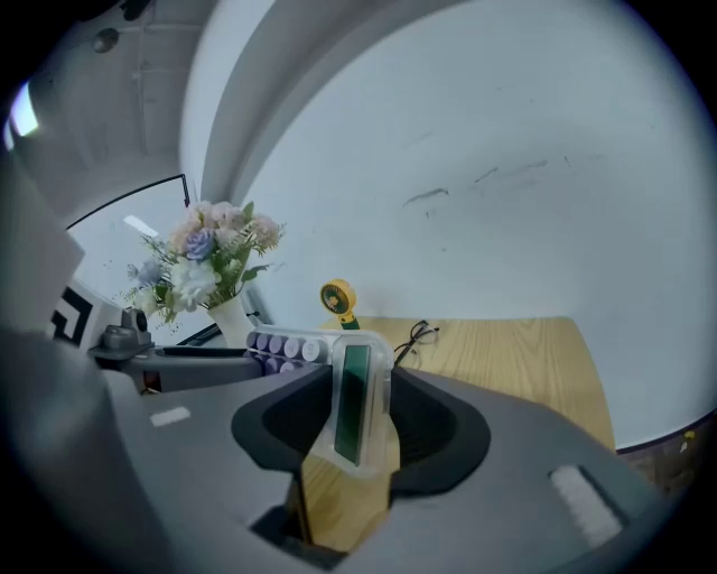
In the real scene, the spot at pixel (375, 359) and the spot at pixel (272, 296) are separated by 86 cm, point to point.
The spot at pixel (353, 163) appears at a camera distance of 30 cm.
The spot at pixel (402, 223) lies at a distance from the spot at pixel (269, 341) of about 28 cm.
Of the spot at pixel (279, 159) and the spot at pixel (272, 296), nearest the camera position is the spot at pixel (279, 159).
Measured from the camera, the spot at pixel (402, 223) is 30 cm away.
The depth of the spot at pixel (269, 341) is 12 cm.
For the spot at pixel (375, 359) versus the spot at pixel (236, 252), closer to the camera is the spot at pixel (375, 359).
